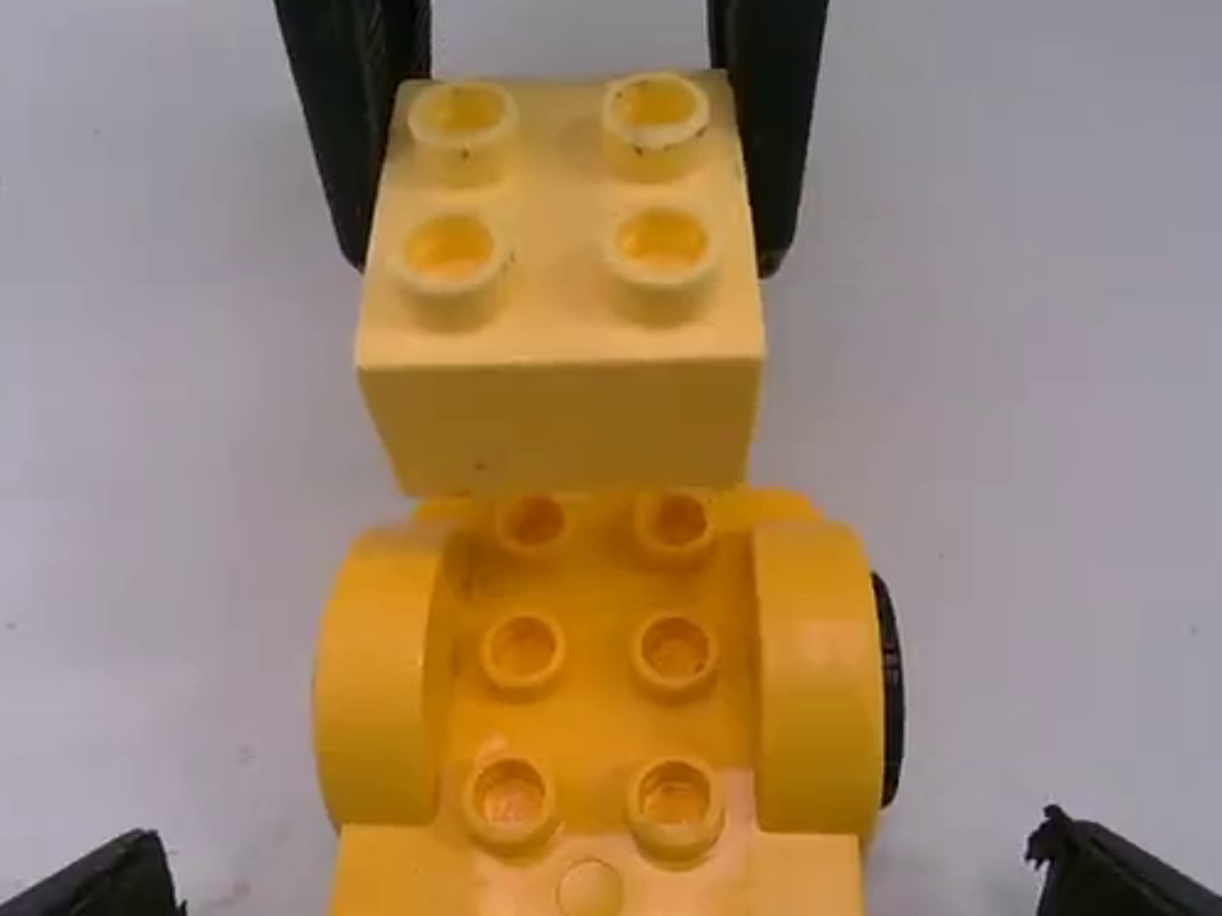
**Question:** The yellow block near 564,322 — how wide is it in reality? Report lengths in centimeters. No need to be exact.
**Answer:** 3 centimeters

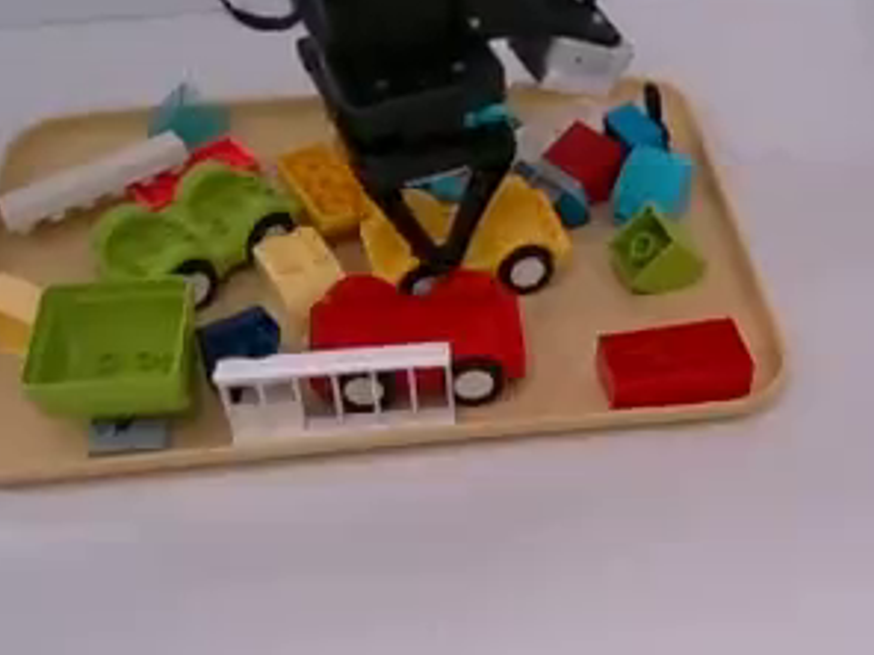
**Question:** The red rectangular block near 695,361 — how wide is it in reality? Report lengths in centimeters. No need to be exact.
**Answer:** 4 centimeters

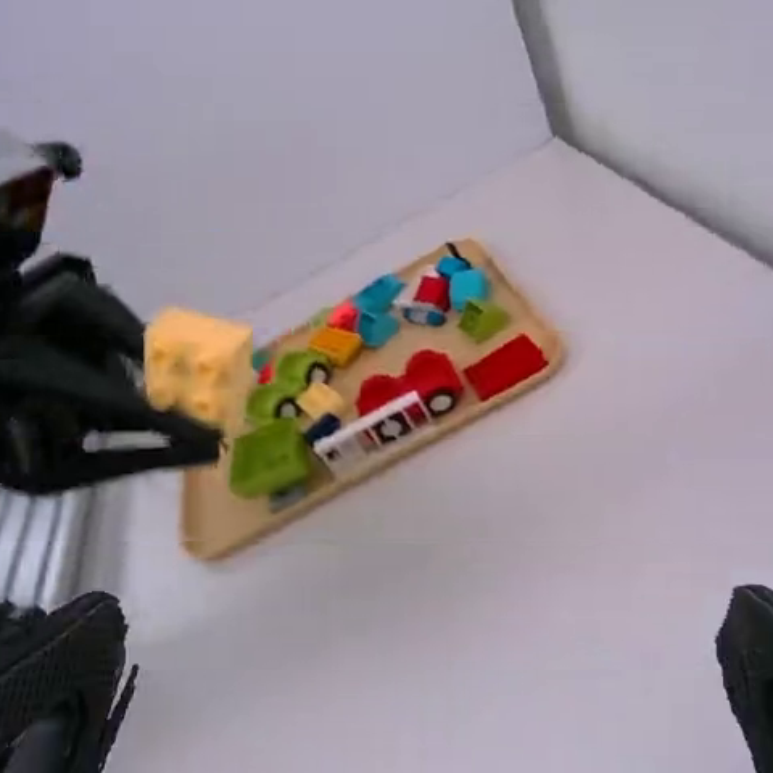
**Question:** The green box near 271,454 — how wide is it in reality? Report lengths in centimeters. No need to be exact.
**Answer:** 7 centimeters

